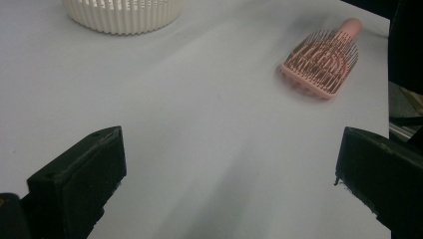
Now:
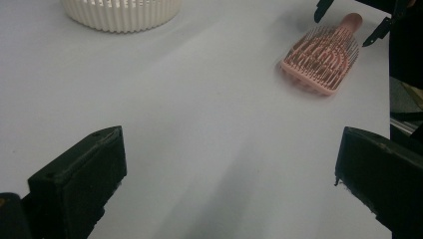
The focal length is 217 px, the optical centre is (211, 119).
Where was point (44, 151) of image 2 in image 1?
[44, 151]
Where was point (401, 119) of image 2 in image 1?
[400, 123]
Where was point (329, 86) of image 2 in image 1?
[329, 89]
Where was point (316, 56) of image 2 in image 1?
[316, 60]
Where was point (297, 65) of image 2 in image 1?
[297, 68]
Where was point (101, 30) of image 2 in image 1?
[102, 32]
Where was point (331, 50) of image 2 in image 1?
[331, 54]
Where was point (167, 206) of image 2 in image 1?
[166, 207]
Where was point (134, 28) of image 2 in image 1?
[135, 30]
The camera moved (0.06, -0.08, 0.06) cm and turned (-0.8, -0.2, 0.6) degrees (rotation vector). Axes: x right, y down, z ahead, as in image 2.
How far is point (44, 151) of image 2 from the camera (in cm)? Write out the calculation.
Match in image 1: (44, 151)
Lens distortion: small
With the camera's turn undone = (44, 151) rotated by (0.8, 0.2, -0.6) degrees = (46, 150)
Shift in x = 46 - 44 = 2 px, too small to triangulate
Estimated depth: about 15.3 cm
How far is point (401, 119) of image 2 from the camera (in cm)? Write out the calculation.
Match in image 1: (400, 123)
Lens distortion: small
With the camera's turn undone = (400, 123) rotated by (0.8, 0.2, -0.6) degrees = (401, 118)
Shift in y = 118 - 119 = -1 px, too small to triangulate
Estimated depth: about 143.2 cm
